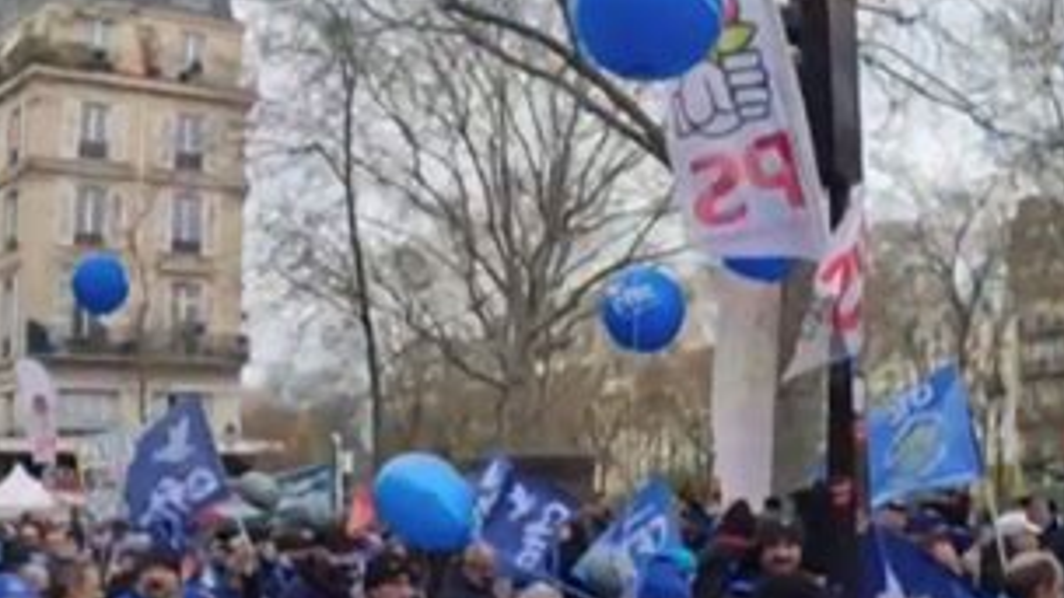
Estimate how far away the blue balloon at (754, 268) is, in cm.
930.9
